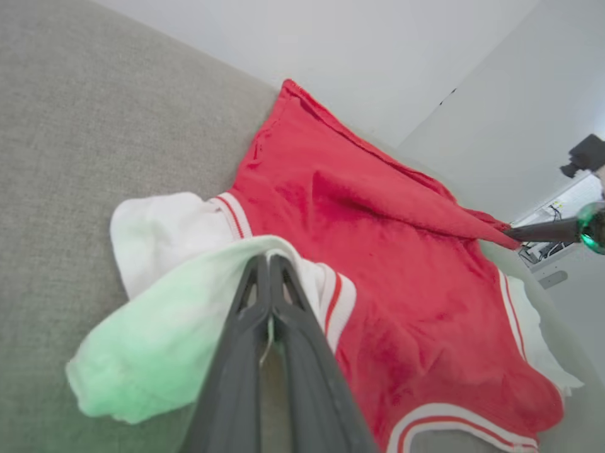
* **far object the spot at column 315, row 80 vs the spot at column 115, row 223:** The spot at column 315, row 80
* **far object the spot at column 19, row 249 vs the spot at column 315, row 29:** The spot at column 315, row 29
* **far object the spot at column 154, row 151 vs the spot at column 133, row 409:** The spot at column 154, row 151
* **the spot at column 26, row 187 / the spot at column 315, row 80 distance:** 55.7cm
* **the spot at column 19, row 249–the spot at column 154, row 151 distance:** 8.8cm
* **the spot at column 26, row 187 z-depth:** 12.1cm
